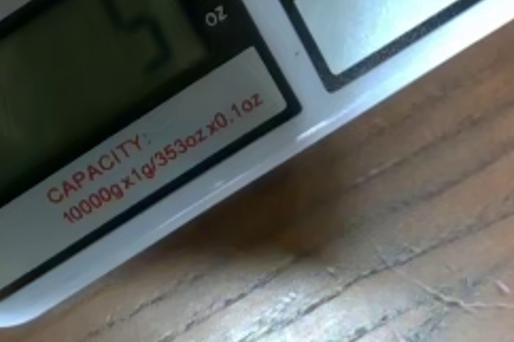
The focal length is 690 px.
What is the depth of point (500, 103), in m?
0.139
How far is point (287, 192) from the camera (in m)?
0.140
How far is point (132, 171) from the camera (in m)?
0.120
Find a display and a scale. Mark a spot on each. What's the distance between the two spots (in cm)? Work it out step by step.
Display: at (22, 109), depth ≈ 11.4 cm
Scale: at (49, 43), depth ≈ 11.1 cm
Difference across the image ≈ 1.1 cm
Depth difference = 11.4 - 11.1 = 0.3 cm
Distance = √(difference across the image² + depth difference²) = √(1.1² + 0.3²) = 1.1 cm
